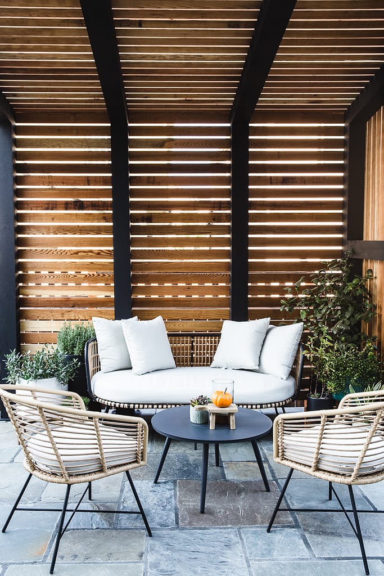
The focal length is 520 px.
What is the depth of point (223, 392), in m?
3.438
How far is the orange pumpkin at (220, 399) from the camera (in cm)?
329.7
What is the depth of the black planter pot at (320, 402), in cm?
463.3
